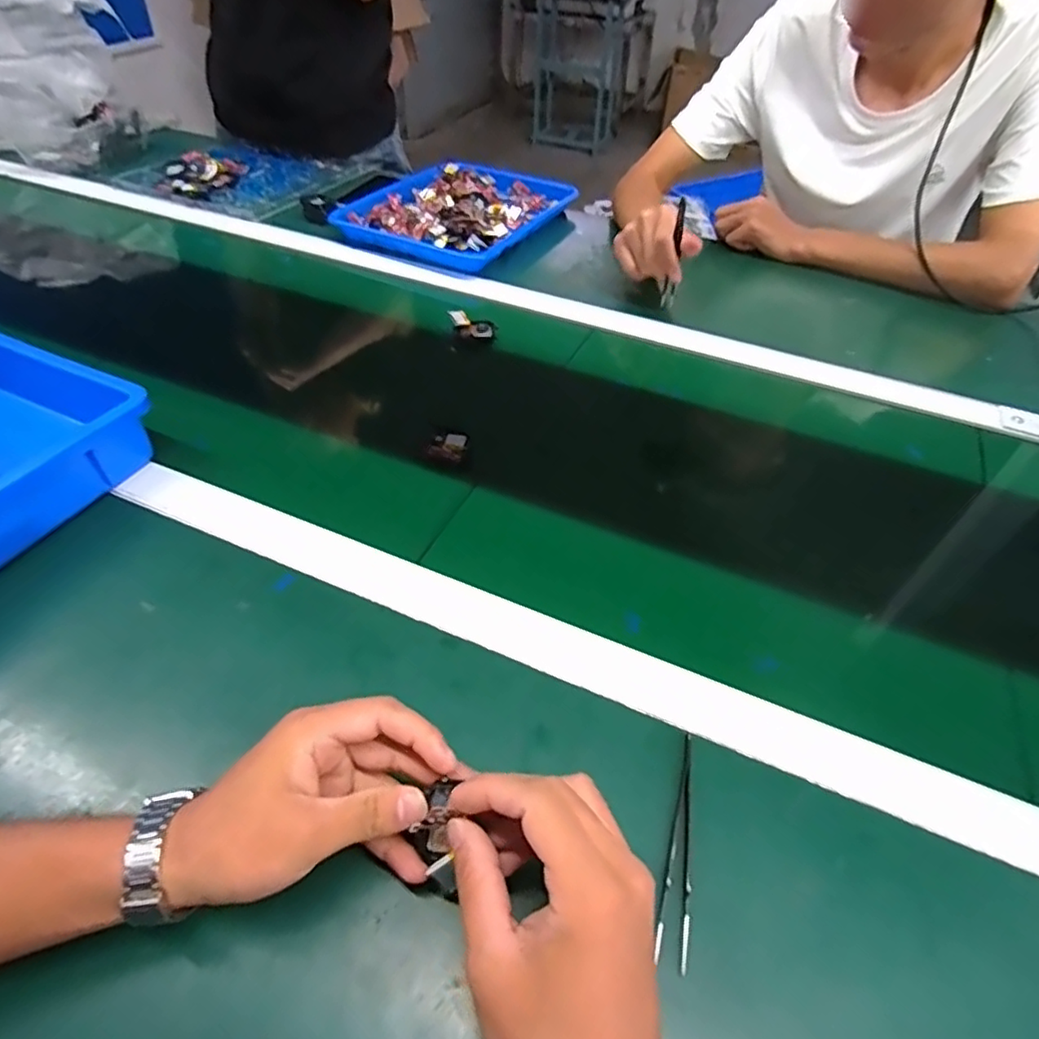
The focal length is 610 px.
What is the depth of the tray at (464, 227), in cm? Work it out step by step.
Edges: (328, 222), (577, 192)
Real size across the view ≈ 37.5 cm
Apparent size = √((577 - 328)² + (222 - 192)²) = 251 px
Depth = focal length · real size / apparent size = 610 · 37.5 / 251 = 91.1 cm
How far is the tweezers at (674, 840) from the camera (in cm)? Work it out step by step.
Edges: (691, 736), (679, 974)
Real size across the view ≈ 12.6 cm
Apparent size = √((691 - 679)² + (974 - 736)²) = 238 px
Depth = focal length · real size / apparent size = 610 · 12.6 / 238 = 32.3 cm
